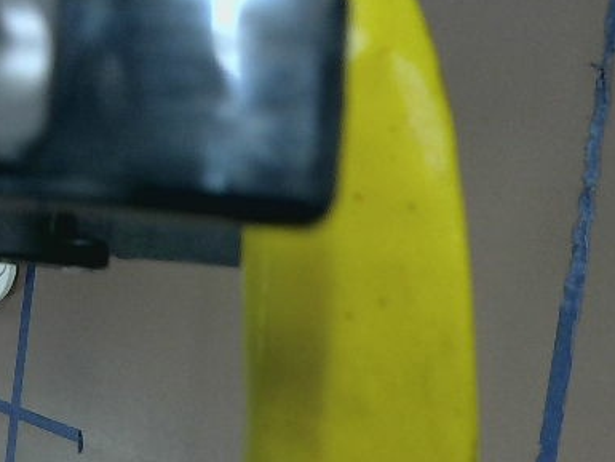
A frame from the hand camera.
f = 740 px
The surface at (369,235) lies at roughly 11.1 centimeters from the camera.
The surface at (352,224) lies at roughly 11.1 centimeters from the camera.
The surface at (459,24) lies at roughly 41.6 centimeters from the camera.
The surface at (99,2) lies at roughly 7.9 centimeters from the camera.
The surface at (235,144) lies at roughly 7.9 centimeters from the camera.
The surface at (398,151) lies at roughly 11.2 centimeters from the camera.
